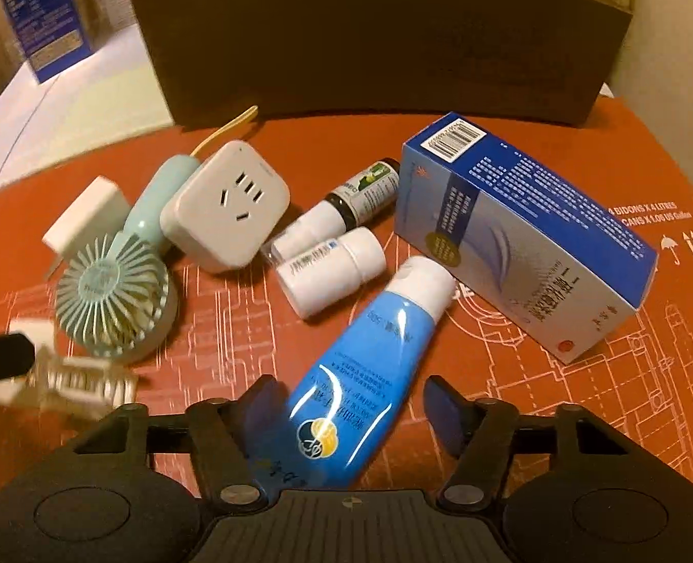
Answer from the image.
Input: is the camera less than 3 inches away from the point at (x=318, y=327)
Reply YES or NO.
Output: NO
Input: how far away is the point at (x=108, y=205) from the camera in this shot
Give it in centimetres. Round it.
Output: 18 centimetres
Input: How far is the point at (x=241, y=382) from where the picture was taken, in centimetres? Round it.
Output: 17 centimetres
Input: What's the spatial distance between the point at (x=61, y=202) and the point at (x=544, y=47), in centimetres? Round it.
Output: 37 centimetres
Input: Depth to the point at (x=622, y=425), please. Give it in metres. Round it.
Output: 0.15 metres
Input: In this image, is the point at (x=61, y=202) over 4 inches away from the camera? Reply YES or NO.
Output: YES
